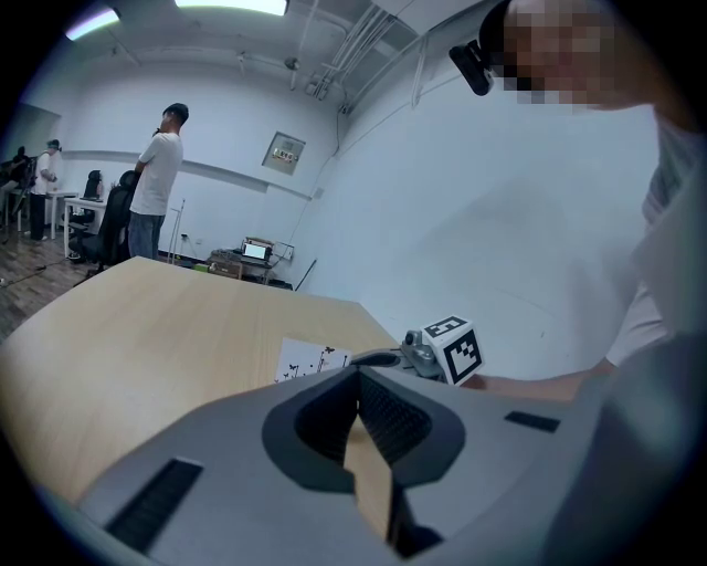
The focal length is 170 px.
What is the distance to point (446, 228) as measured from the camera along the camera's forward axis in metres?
0.53

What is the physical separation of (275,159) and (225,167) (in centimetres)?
71.8

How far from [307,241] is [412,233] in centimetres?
172.7

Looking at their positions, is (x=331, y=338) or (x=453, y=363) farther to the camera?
(x=331, y=338)

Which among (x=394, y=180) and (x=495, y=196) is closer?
(x=495, y=196)

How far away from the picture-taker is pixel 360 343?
52.4 cm

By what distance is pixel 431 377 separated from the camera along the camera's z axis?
0.17m

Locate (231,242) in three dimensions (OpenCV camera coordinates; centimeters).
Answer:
(-183.3, -62.8, 216.6)

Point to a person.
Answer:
[155, 182]

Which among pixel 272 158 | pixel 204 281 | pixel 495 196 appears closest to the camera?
pixel 495 196

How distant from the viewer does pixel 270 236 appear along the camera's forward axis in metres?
2.32

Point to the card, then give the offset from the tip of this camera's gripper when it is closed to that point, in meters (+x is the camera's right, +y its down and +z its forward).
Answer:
[309, 358], offset (-0.062, 0.042, 0.088)

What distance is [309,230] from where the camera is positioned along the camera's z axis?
7.096 ft

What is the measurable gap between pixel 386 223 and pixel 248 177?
2.32 m

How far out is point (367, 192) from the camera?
1.08m

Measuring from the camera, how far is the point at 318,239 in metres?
1.78

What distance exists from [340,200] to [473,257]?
4.444 feet

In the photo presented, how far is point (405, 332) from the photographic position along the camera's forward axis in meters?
0.60

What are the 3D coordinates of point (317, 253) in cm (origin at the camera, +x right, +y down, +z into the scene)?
(-36.8, -31.9, 171.3)
